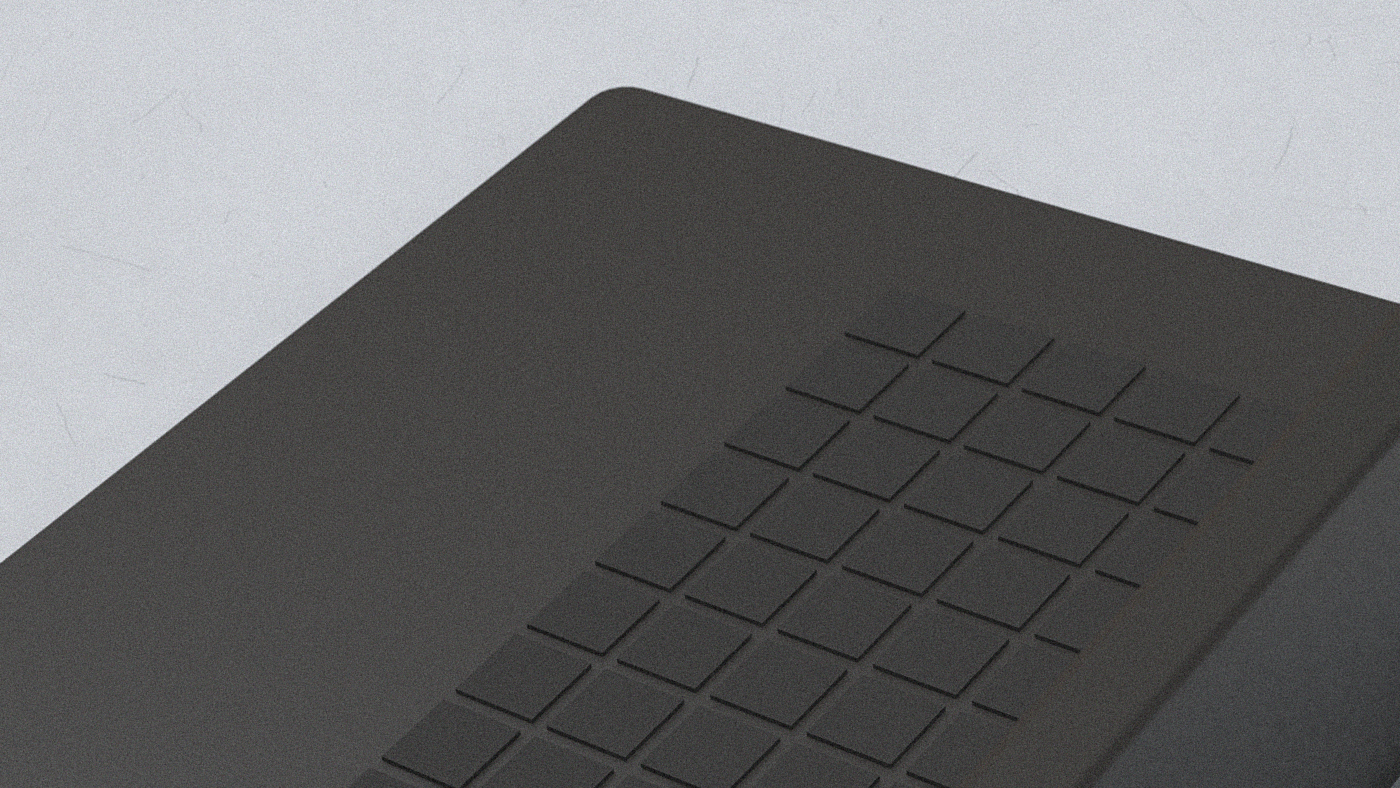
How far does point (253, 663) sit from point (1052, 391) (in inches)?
5.86

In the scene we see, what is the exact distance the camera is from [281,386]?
691 millimetres

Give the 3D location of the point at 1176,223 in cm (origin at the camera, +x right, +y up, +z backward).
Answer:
(9.2, 3.3, -72.4)

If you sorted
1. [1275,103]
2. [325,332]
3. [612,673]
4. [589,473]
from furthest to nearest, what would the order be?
[1275,103] > [325,332] > [589,473] > [612,673]

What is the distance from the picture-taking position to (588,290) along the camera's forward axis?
0.705 m

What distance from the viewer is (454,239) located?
725 mm

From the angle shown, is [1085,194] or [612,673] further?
[1085,194]

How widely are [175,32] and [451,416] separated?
0.616ft

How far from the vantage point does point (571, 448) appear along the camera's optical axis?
0.665 metres

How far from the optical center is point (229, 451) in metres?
0.676

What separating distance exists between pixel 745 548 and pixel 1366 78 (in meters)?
0.200

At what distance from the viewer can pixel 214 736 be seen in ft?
2.004

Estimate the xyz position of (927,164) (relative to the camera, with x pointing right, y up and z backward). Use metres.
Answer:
(0.046, 0.046, -0.751)

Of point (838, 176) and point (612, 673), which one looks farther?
point (838, 176)

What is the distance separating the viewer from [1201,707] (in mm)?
325

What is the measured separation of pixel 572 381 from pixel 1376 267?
0.505ft

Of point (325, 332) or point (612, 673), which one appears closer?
point (612, 673)

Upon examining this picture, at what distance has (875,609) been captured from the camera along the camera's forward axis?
61.7cm

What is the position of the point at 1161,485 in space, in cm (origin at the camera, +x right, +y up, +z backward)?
(7.9, -1.6, -63.8)

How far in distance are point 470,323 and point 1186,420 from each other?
138 mm

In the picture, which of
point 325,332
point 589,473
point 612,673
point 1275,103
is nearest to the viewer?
point 612,673

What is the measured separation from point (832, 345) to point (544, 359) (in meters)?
0.053

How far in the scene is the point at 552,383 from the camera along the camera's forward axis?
682mm
